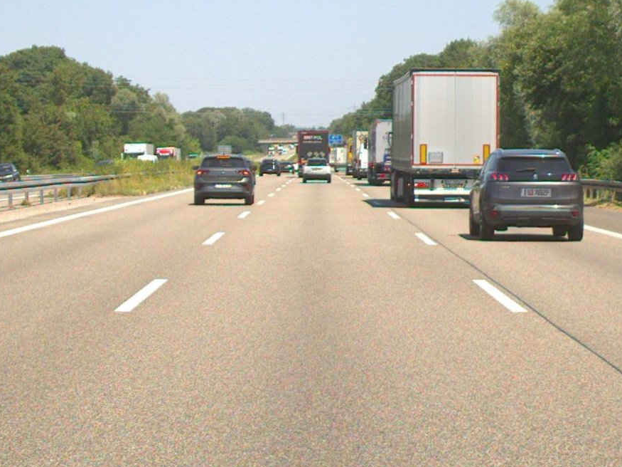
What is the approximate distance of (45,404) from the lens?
47.9 ft

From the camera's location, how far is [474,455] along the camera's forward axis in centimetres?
1228

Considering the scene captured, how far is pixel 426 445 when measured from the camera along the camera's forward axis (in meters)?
12.8

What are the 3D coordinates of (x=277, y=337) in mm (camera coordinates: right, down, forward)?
(-271, 833, 19685)

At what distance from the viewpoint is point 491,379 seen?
53.7 feet

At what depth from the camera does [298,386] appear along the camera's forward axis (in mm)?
15813

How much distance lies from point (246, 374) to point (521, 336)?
4.19 m

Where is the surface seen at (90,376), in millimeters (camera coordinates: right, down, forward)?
(-1476, 953, 16388)

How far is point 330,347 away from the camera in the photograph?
18.8 m

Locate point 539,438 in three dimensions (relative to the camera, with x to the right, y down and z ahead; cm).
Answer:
(122, 108, 1301)

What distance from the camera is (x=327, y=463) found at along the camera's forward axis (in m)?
12.0

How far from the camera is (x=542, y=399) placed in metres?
15.1

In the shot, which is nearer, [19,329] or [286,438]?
[286,438]

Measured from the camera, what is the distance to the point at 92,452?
12.4 meters

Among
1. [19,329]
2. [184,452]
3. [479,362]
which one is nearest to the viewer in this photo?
[184,452]

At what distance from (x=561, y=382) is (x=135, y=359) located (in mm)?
3378

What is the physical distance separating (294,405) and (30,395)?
1693 millimetres

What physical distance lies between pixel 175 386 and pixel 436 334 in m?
4.88

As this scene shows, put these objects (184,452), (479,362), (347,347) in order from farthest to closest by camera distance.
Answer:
1. (347,347)
2. (479,362)
3. (184,452)

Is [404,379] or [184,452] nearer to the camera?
[184,452]

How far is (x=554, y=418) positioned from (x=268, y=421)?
168cm

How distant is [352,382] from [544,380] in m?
1.33

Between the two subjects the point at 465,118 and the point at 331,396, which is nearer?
the point at 331,396
